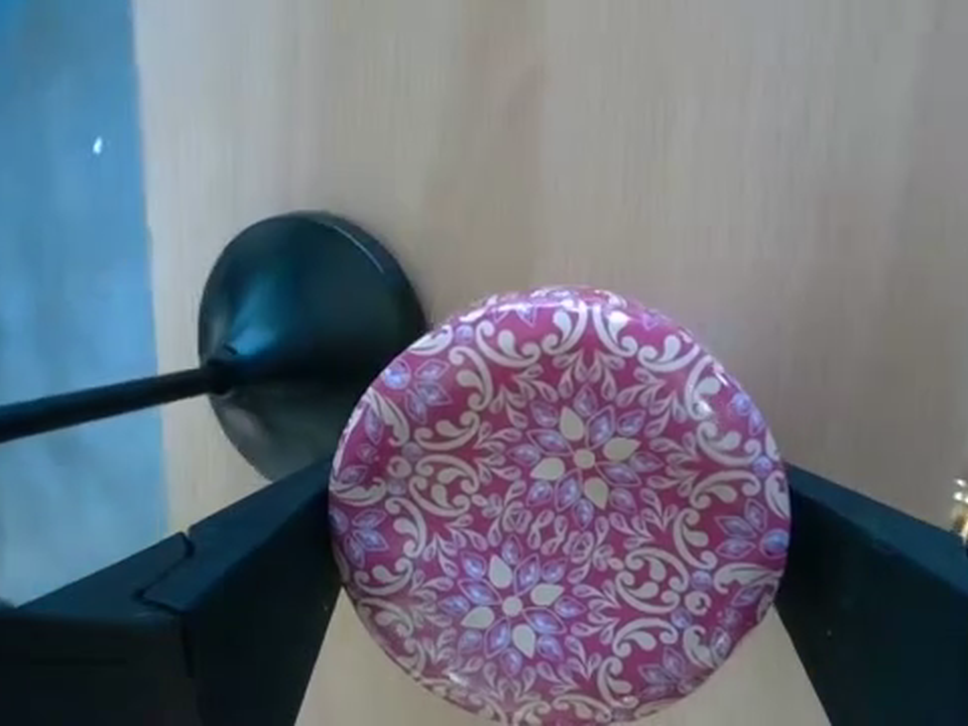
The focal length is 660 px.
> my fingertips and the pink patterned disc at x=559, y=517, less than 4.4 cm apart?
yes
